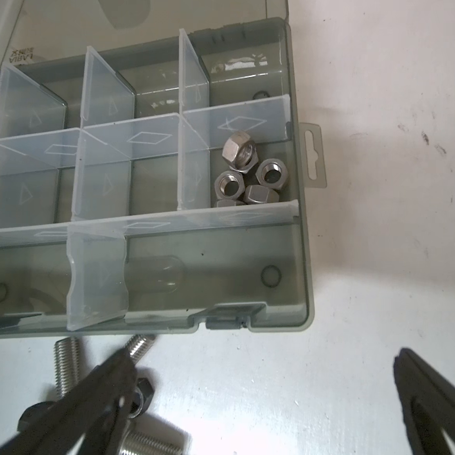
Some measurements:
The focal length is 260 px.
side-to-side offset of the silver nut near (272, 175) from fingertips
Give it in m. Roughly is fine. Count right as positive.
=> 0.01
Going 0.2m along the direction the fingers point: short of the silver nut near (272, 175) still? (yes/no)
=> no
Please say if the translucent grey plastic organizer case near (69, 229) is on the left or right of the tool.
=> left
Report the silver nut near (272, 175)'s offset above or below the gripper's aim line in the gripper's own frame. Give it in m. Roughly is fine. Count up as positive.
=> 0.02
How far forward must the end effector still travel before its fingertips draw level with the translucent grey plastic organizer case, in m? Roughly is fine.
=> 0.08
